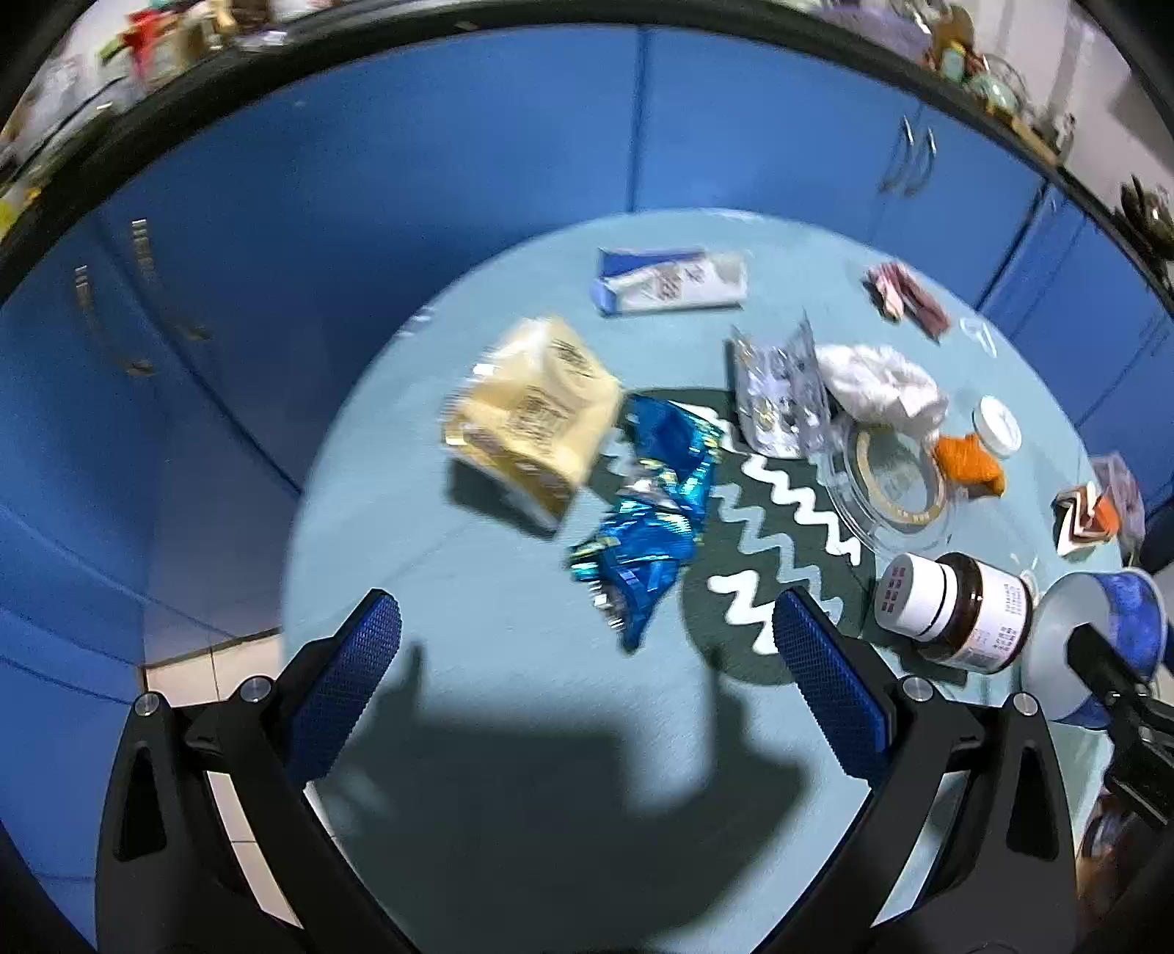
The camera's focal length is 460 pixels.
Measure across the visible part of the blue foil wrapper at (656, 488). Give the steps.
Actual size ≈ 8.3 cm
Edge pixels: (607, 619), (686, 412)
Size in the image = √((686 − 607)² + (619 − 412)²) = 222 px
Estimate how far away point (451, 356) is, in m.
0.22
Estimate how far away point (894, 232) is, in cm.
45.7
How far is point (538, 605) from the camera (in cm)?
15.8
